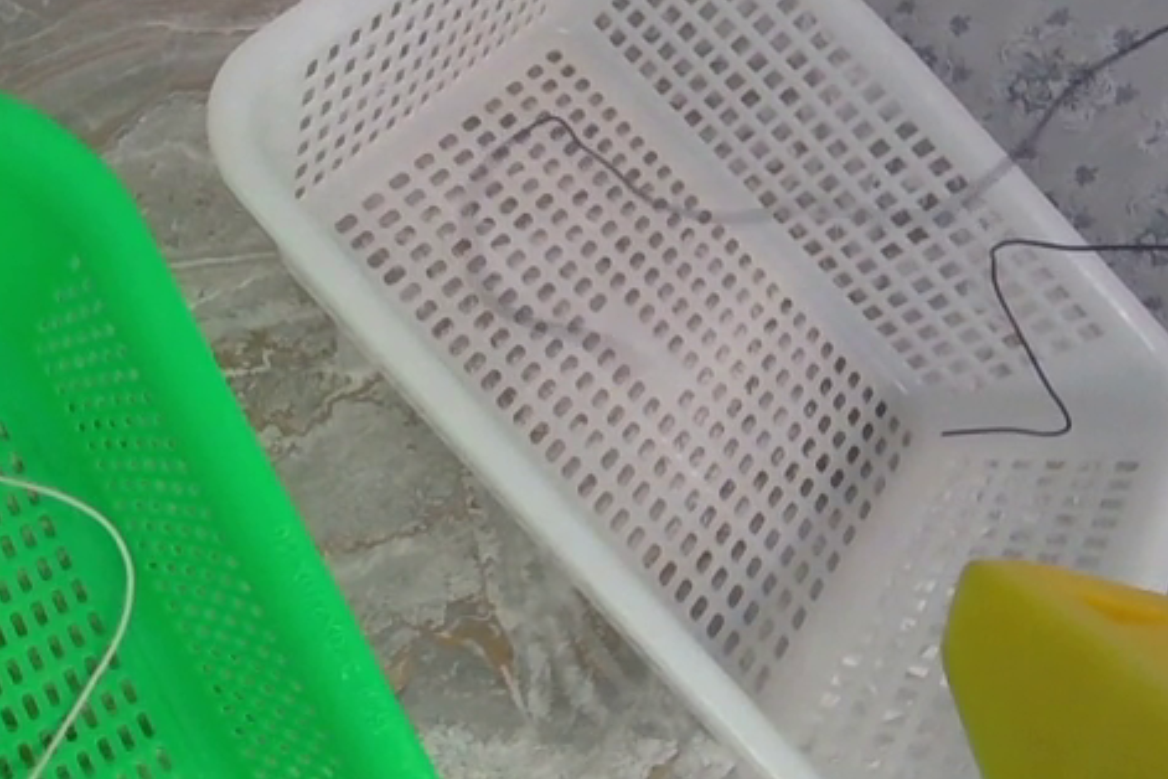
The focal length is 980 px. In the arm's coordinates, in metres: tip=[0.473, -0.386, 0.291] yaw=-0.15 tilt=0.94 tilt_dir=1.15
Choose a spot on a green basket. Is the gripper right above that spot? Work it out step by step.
Green basket: pixel (174, 400)
Going straight down, the gripper lands at: (181, 680)
Offset right in the picture ≈ -0.018 m
Offset up in the picture ≈ 0.066 m
Picture right, in the arm's axes = (cos(yaw), sin(yaw)) = (cos(-0.15), sin(-0.15)) = (0.989, -0.149)
Picture up, in the arm's axes = (-sin(yaw), cos(yaw)) = (0.149, 0.989)
Move = offset right × picture right + offset up × picture up = -0.018 × (0.989, -0.149) + 0.066 × (0.149, 0.989) = (-0.008, 0.068) m
Target = tip + move = (0.473, -0.386) + (-0.008, 0.068) = (0.465, -0.318) m
Length of the move = √((-0.008)² + 0.068²) = 0.068 m
Lined up (within 0.02 m)? 0.068 ≥ 0.02, so no
